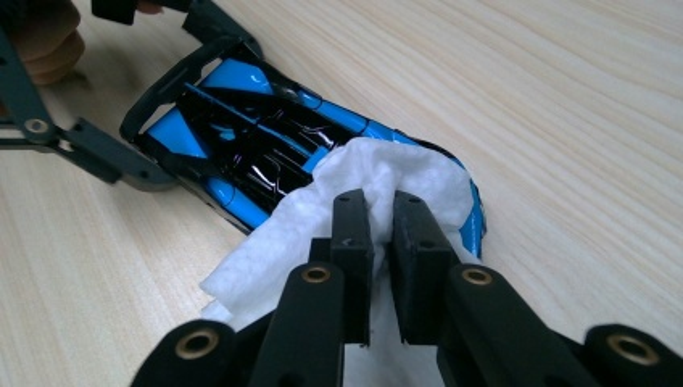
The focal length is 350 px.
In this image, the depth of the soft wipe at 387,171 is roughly 9.5 cm.
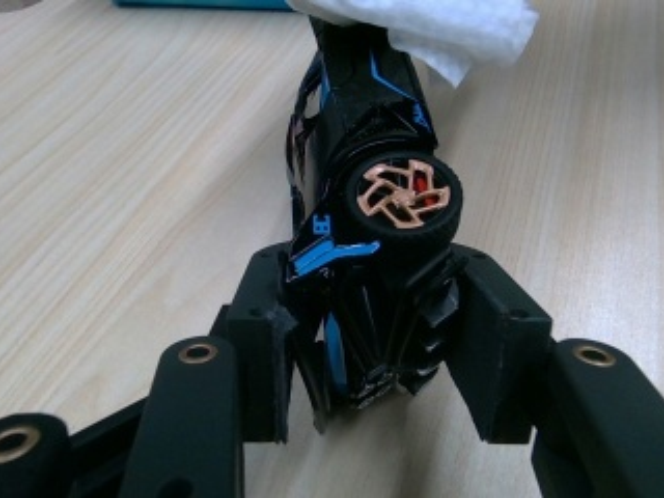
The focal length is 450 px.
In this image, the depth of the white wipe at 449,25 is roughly 10.5 cm.
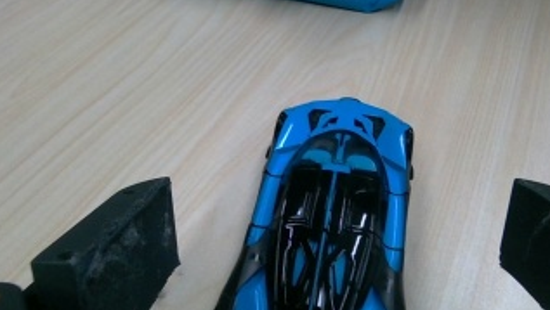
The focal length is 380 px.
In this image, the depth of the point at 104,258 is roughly 6.7 cm.
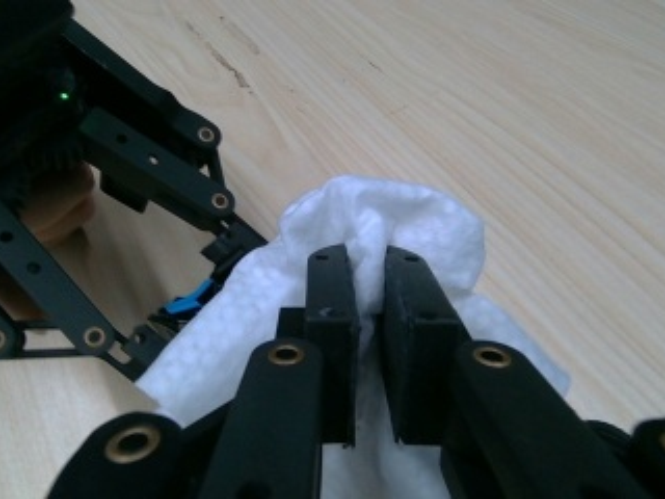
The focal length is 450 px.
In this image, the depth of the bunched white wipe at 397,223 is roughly 10.3 cm.
